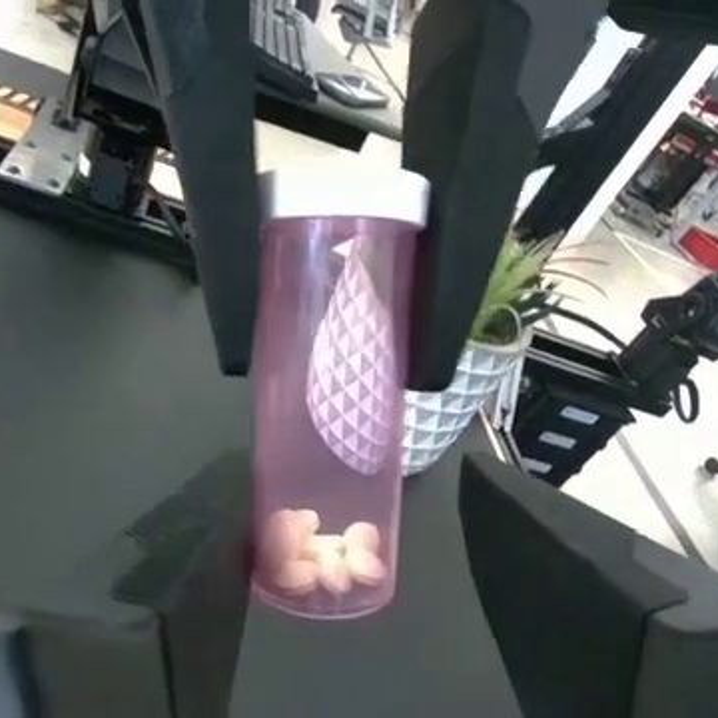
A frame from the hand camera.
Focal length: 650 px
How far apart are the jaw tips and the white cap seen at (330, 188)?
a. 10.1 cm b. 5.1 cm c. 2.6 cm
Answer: b
